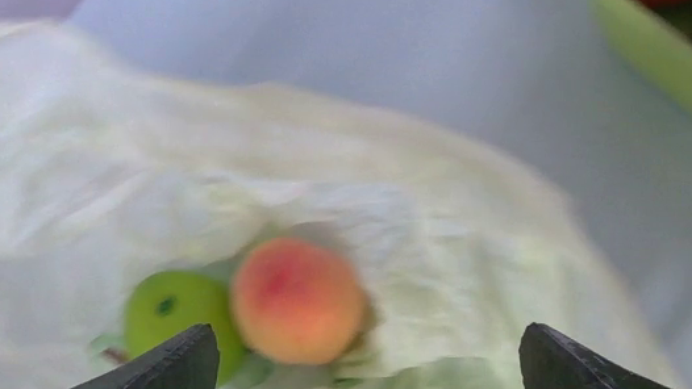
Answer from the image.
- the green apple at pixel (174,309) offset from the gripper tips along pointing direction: 11.2 centimeters.
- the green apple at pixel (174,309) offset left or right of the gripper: Left 11.5 centimeters.
